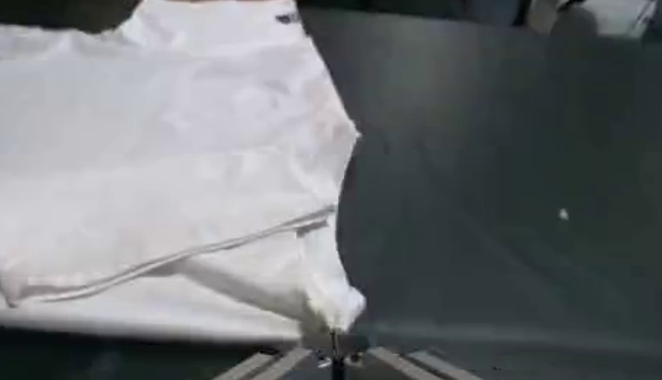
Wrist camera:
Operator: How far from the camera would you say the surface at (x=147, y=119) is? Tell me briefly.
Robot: It's 14.7 inches away.
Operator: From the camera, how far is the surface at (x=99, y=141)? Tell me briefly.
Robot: It's 13.5 inches away.
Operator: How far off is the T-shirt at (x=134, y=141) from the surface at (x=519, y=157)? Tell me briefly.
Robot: I'd say 11.7 inches.
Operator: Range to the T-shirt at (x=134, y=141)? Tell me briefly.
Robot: 13.7 inches or so.
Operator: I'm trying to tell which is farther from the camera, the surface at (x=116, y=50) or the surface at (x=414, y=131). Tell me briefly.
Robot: The surface at (x=116, y=50) is farther.
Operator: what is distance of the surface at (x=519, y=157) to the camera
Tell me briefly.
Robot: The depth is 15.2 inches.
